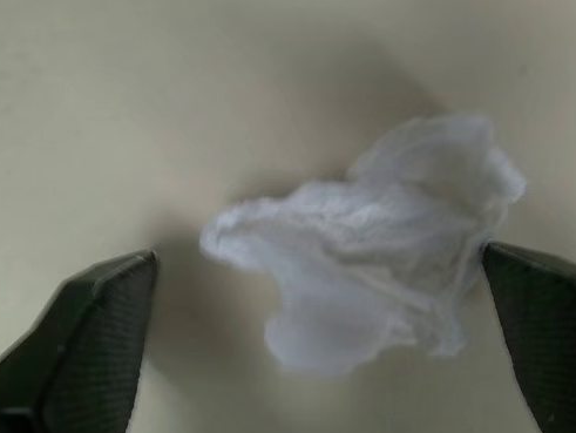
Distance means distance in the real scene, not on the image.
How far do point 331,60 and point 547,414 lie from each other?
0.087 metres

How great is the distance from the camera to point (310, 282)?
3.70 inches

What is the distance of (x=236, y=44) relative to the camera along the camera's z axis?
11.3cm

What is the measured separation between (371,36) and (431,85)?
0.75 inches

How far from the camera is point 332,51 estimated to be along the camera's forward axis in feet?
0.375

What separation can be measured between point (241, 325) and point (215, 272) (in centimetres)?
1.3

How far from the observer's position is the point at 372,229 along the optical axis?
0.096 meters

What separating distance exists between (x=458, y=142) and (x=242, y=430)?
0.253ft

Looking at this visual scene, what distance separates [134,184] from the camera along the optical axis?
10.6 cm

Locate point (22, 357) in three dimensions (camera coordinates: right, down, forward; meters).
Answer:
(-0.035, 0.019, 0.060)

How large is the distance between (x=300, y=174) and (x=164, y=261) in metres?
0.037

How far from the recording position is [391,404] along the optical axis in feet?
0.325

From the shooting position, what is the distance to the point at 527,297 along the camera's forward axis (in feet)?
0.268

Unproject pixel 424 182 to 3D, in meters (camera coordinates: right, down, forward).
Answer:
(0.029, -0.007, 0.099)

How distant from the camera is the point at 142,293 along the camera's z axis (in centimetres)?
8.3

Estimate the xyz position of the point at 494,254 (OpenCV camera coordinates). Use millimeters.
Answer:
(40, 7, 90)

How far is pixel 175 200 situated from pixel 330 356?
0.160 ft

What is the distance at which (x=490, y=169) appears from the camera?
0.328ft
